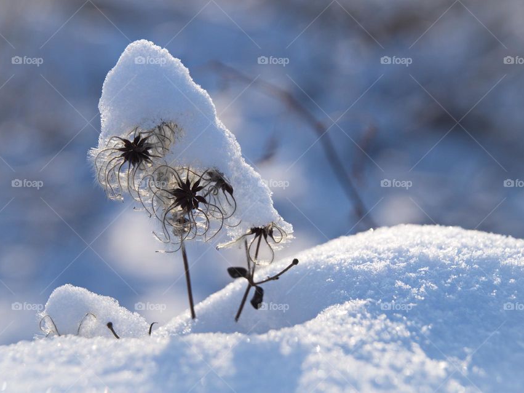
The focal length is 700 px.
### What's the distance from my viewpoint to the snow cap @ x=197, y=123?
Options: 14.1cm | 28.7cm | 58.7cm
28.7cm

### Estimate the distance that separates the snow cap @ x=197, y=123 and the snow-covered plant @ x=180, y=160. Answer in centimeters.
1.7cm

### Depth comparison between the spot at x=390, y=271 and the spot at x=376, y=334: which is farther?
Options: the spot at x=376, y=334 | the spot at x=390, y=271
the spot at x=390, y=271

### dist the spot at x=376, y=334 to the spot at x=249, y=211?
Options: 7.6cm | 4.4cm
7.6cm

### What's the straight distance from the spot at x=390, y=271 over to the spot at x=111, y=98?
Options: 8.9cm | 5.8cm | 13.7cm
13.7cm

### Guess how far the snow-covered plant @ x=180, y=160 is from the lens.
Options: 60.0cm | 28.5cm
28.5cm

